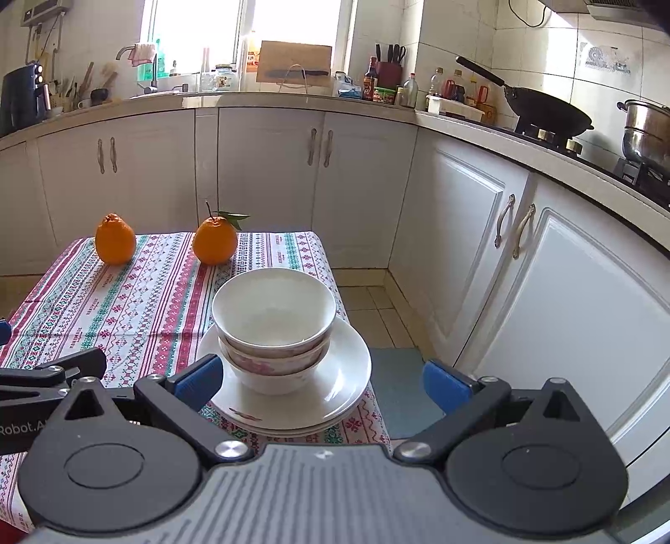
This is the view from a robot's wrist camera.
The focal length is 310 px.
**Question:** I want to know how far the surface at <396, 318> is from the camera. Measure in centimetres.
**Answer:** 133.1 centimetres.

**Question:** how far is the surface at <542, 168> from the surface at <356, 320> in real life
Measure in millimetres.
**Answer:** 943 millimetres.

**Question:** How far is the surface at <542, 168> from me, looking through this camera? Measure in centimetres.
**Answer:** 49.7 centimetres.

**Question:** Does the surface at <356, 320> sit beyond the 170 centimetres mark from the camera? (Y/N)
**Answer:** N.

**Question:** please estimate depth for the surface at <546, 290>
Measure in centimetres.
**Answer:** 56.6 centimetres.

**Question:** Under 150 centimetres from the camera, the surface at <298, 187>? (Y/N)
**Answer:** Y.

